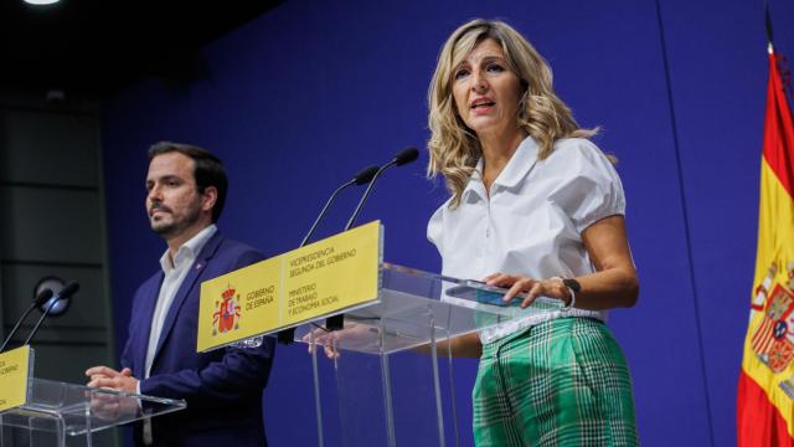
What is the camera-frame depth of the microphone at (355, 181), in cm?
491.4
